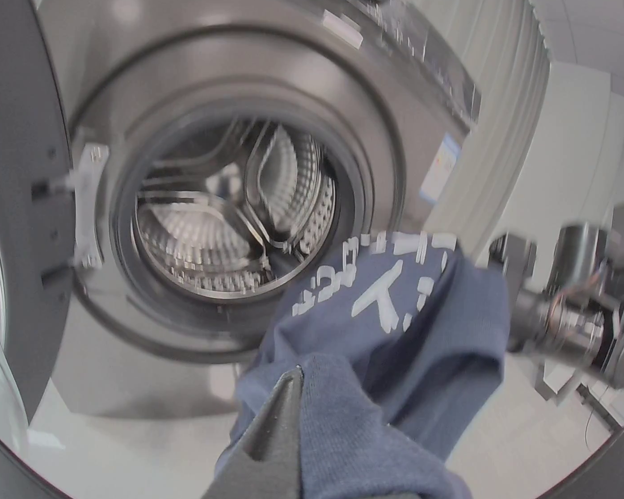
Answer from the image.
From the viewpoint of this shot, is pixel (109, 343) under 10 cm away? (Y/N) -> N
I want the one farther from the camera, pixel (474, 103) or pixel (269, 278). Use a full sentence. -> Between pixel (269, 278) and pixel (474, 103), the one that lies farther from the camera is pixel (269, 278).
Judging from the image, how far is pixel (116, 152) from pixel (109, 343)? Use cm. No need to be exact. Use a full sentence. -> Pixel (116, 152) and pixel (109, 343) sit about 25 cm from each other.
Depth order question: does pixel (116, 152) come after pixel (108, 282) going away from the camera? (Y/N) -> N
